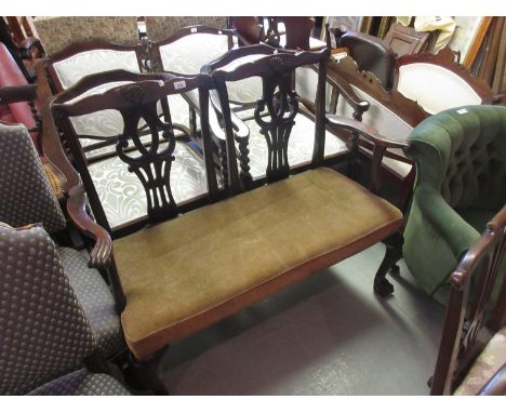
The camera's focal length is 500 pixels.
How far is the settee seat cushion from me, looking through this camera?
about 1.78 meters
